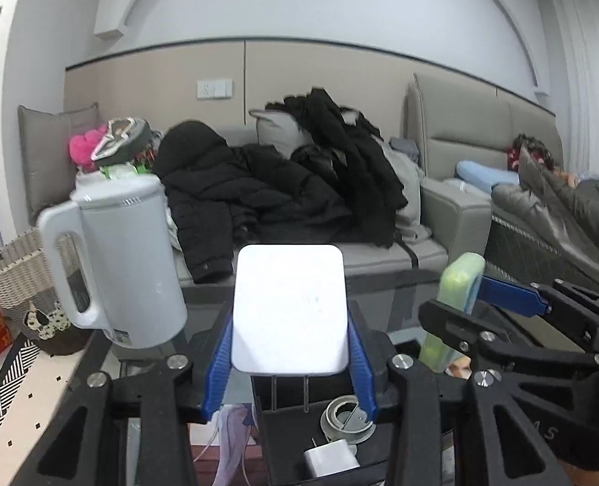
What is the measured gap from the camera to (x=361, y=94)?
1287mm

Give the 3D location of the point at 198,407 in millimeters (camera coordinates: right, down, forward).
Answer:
(-27, 45, 63)

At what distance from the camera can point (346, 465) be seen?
0.582 feet

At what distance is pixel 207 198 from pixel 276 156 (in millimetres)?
275

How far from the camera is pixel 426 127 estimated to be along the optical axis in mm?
1264

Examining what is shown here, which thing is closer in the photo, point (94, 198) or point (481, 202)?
point (94, 198)

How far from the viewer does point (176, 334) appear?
14.67 inches

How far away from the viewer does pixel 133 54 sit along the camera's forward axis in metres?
0.986

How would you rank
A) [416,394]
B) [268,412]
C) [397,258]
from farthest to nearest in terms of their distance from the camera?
[397,258] > [268,412] > [416,394]

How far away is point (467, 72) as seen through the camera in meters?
1.348

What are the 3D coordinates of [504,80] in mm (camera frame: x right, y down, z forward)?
(1544, -1186, 1414)

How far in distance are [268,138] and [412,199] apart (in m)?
0.574

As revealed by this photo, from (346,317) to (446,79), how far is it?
180.6 cm

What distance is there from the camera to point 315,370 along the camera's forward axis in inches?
3.81

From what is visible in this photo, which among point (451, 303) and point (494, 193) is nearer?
point (451, 303)

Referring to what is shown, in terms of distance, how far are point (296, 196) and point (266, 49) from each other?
0.853 meters

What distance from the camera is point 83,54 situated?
911 mm

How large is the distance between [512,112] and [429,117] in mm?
894

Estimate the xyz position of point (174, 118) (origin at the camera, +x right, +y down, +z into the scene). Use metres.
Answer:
(-0.601, -0.595, 1.163)

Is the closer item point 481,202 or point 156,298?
point 156,298

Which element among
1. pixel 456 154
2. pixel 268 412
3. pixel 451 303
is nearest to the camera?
pixel 451 303

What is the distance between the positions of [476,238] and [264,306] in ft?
3.207

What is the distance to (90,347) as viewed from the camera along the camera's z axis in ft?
1.019
